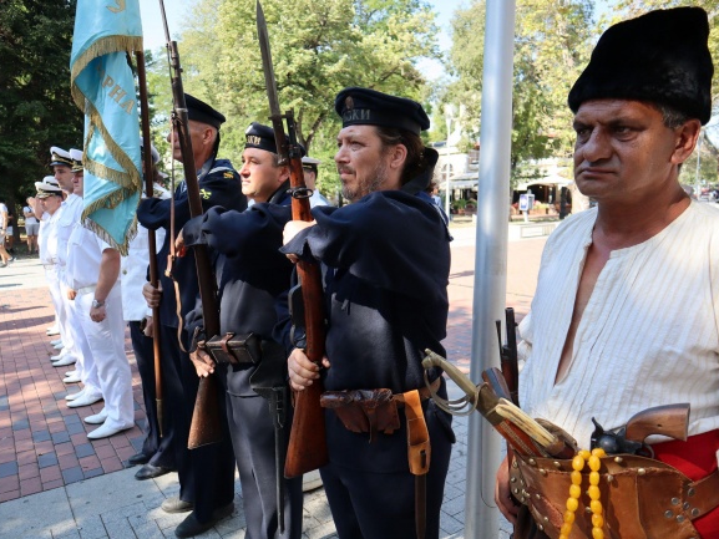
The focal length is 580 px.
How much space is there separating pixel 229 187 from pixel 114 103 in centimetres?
94

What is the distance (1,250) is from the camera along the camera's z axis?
18.1 metres

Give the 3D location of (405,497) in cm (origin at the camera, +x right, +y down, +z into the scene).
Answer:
(17, 85, 216)

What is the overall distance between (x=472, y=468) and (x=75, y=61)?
3260mm

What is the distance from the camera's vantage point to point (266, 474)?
286 cm

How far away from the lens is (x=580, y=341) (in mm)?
1493

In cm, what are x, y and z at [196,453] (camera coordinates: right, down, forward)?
(-99, 112, 349)

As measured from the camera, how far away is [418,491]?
6.96 ft

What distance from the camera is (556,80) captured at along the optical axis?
23465mm

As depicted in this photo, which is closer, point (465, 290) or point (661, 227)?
point (661, 227)

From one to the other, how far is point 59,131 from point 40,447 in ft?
71.0

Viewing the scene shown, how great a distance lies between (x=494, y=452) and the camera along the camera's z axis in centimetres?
278

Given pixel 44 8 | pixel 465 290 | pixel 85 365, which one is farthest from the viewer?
pixel 44 8

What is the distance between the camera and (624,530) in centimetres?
131

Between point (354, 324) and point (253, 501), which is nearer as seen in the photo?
point (354, 324)

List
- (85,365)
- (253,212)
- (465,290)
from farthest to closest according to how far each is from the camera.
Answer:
1. (465,290)
2. (85,365)
3. (253,212)

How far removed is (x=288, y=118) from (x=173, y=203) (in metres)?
1.11

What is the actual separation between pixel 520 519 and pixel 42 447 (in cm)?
454

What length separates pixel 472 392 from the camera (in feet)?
4.58

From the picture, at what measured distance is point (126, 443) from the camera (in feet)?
16.0

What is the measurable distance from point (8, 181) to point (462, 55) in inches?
1082

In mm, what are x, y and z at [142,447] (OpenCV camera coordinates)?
(-1737, 1427, 4598)

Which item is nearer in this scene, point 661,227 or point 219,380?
point 661,227
